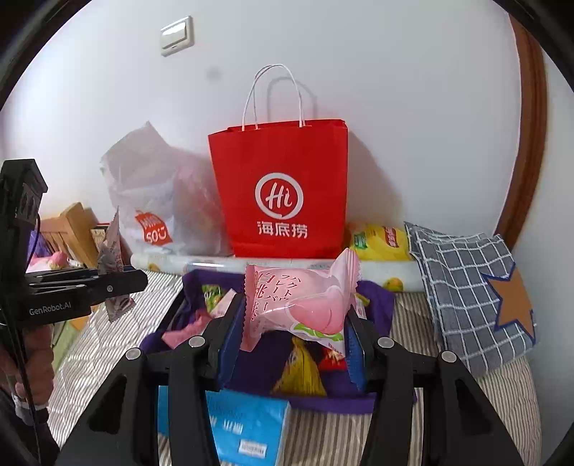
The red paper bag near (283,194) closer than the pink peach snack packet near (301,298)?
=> no
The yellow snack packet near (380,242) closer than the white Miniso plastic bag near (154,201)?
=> no
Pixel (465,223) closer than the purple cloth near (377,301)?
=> no
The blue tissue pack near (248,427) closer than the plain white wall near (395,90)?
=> yes
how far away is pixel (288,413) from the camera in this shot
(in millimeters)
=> around 177 mm
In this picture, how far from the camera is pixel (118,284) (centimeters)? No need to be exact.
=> around 13 cm
